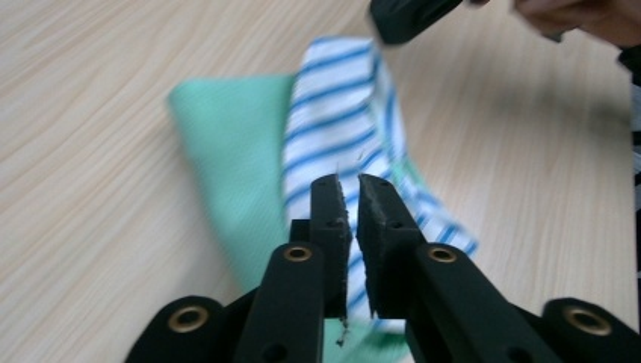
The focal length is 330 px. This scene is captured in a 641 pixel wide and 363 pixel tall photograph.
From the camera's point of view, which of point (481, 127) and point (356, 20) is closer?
point (481, 127)

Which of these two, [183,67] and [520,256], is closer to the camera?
[520,256]

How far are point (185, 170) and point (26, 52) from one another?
0.136 metres

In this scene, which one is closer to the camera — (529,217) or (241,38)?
(529,217)

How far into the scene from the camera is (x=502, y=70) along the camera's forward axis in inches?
11.28

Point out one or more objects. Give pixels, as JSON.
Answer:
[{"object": "striped cloth", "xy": [340, 114]}]

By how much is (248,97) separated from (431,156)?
0.133 meters

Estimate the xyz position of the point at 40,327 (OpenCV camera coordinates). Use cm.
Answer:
(-12.6, 6.5, 14.6)

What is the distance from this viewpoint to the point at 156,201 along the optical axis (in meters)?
0.181

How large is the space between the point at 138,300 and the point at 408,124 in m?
0.199

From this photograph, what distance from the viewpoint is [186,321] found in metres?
0.055

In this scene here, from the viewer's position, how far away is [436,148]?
0.233 meters

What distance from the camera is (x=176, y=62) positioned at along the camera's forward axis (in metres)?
0.229

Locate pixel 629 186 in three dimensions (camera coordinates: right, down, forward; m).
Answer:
(0.236, 0.004, 0.249)

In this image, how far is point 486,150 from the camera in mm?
241

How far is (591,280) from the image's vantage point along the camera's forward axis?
0.677 ft

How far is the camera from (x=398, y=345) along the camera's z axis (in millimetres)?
162

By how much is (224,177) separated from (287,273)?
0.352 ft
